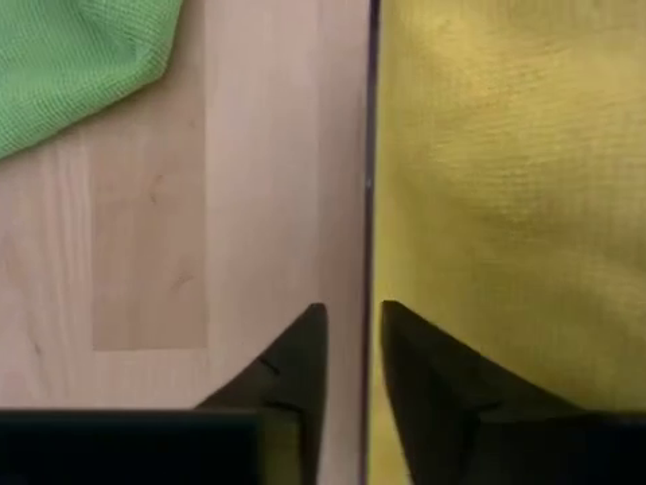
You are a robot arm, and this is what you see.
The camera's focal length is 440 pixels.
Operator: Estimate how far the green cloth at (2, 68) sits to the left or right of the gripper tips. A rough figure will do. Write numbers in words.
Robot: five inches left
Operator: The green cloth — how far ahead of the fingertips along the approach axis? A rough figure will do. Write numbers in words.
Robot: four inches
